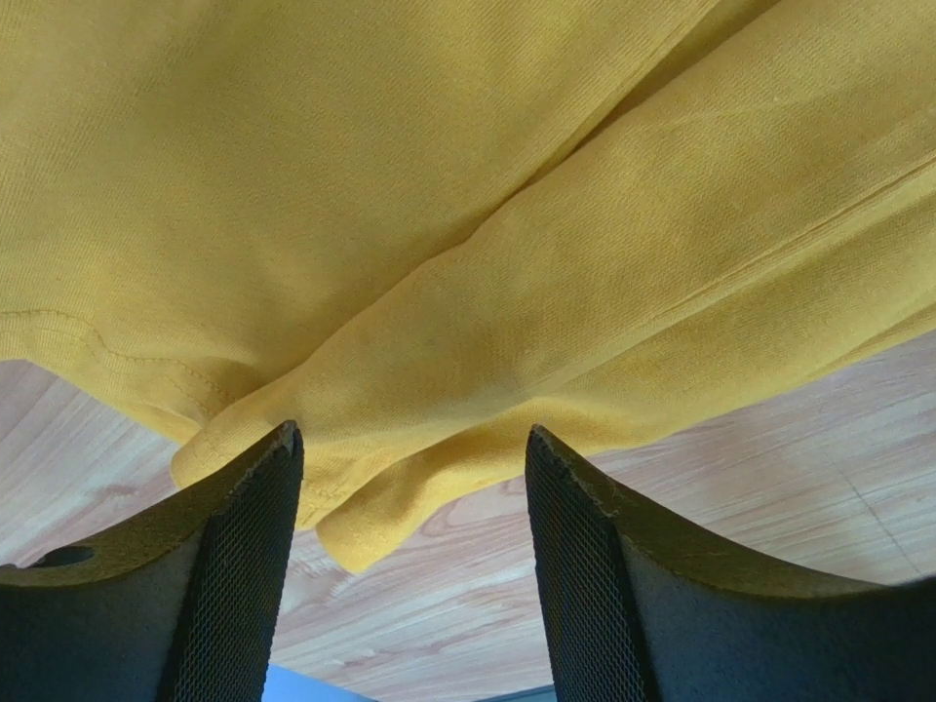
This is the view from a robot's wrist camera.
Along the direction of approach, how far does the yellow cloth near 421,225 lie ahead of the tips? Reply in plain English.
For the fingertips to be even with the yellow cloth, the arm must advance 0.027 metres.
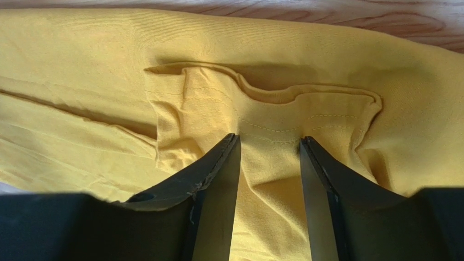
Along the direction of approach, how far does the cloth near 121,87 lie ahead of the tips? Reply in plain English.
For the fingertips to be even with the cloth near 121,87, the arm must advance 0.048 metres.
